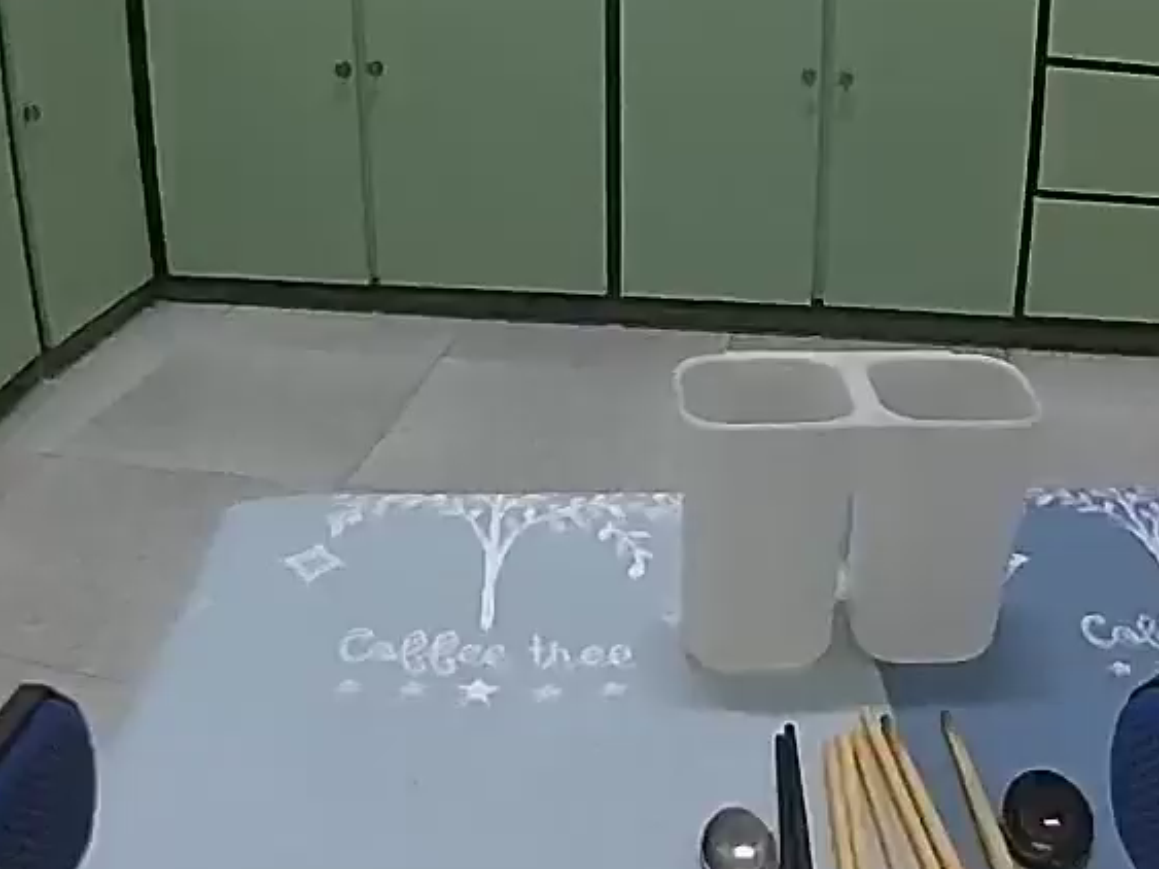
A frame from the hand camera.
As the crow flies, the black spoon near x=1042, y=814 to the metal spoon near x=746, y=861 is 4.5 inches.
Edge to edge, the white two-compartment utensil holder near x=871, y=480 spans 5.7 inches.
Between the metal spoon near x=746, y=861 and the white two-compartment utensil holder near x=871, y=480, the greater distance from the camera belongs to the white two-compartment utensil holder.
